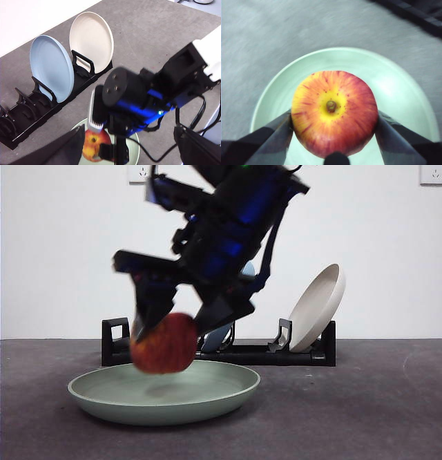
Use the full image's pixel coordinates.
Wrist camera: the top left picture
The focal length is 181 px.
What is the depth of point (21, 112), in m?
0.56
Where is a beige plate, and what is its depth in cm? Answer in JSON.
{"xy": [92, 36], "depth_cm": 62.4}
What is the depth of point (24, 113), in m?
0.56
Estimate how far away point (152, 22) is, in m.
0.84
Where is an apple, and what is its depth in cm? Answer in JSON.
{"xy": [92, 145], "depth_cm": 30.6}
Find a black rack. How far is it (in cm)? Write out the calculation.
Pixel: (23, 116)
Edges: (37, 78), (61, 108)
Apparent size = √((61 − 37)² + (108 − 78)²) = 38 px
Actual size ≈ 11.6 cm
Distance from the camera = focal length × actual size ÷ apparent size = 181 × 11.6 ÷ 38 = 55.3 cm
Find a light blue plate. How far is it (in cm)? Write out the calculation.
Pixel: (51, 68)
Edges: (43, 34), (60, 102)
Apparent size = √((60 − 43)² + (102 − 34)²) = 70 px
Actual size ≈ 19.9 cm
Distance from the camera = focal length × actual size ÷ apparent size = 181 × 19.9 ÷ 70 = 51.5 cm
